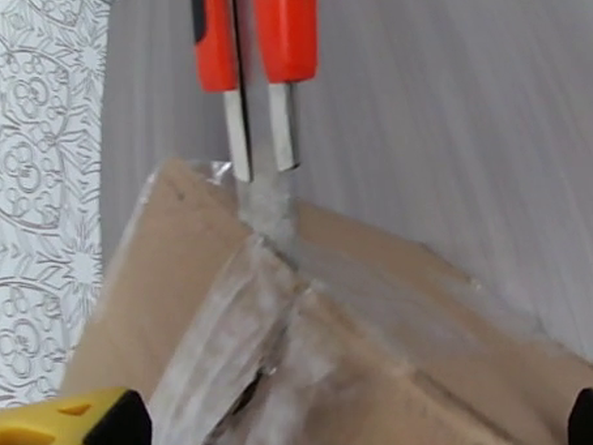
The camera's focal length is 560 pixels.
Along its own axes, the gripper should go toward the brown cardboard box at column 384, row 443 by 0.4 cm to the right and 0.7 cm down.
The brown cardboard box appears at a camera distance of 9.4 cm.
